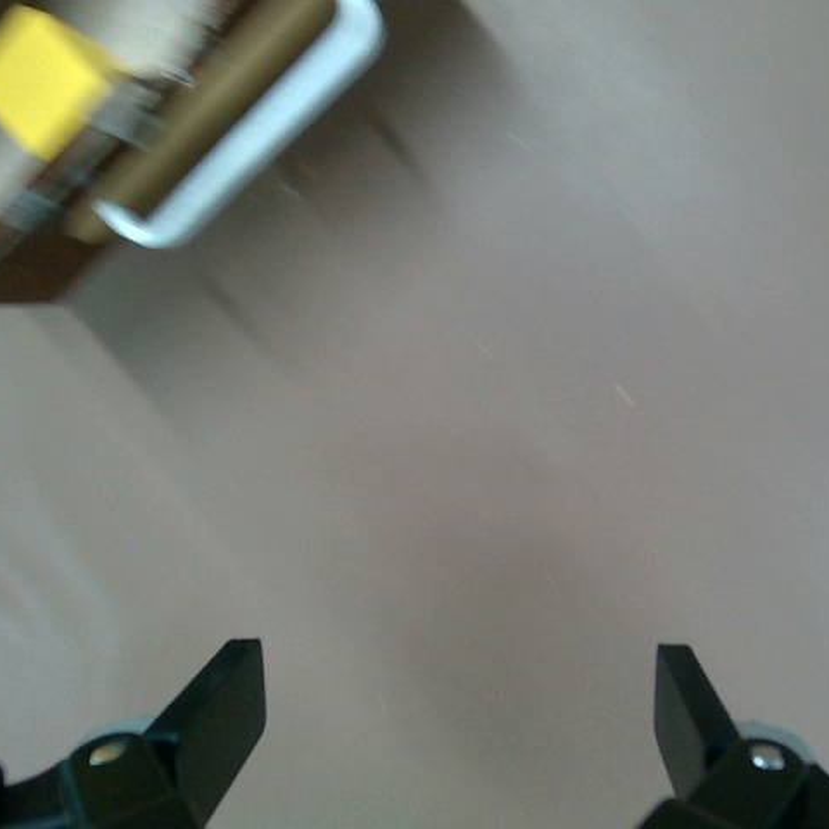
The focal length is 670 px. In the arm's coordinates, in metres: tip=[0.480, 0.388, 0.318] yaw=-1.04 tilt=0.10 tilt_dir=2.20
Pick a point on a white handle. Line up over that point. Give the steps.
White handle: at (346, 47)
Spot straight below the gripper: (535, 442)
Offset right in the image ≈ -0.085 m
Offset up in the image ≈ 0.223 m
Image right, in the arm's axes = (cos(yaw), sin(yaw)) = (cos(-1.04), sin(-1.04)) = (0.506, -0.862)
Image up, in the arm's axes = (-sin(yaw), cos(yaw)) = (0.862, 0.506)
Move = offset right * image right + offset up * image up = -0.085 * (0.506, -0.862) + 0.223 * (0.862, 0.506) = (0.149, 0.186) m
Goal = tip + move = (0.480, 0.388) + (0.149, 0.186) = (0.629, 0.574) m
Distance to move = sqrt(0.149^2 + 0.186^2) = 0.238 m
Lined up already (within 0.02 m)? 0.238 >= 0.02, so no
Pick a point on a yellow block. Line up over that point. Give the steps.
Yellow block: at (40, 76)
Spot straight below the gripper: (535, 442)
Offset right in the image ≈ -0.216 m
Offset up in the image ≈ 0.200 m
Image right, in the arm's axes = (cos(yaw), sin(yaw)) = (cos(-1.04), sin(-1.04)) = (0.506, -0.862)
Image up, in the arm's axes = (-sin(yaw), cos(yaw)) = (0.862, 0.506)
Move = offset right * image right + offset up * image up = -0.216 * (0.506, -0.862) + 0.200 * (0.862, 0.506) = (0.063, 0.287) m
Goal = tip + move = (0.480, 0.388) + (0.063, 0.287) = (0.543, 0.675) m
Distance to move = sqrt(0.063^2 + 0.287^2) = 0.294 m
Lined up already (within 0.02 m)? 0.294 >= 0.02, so no
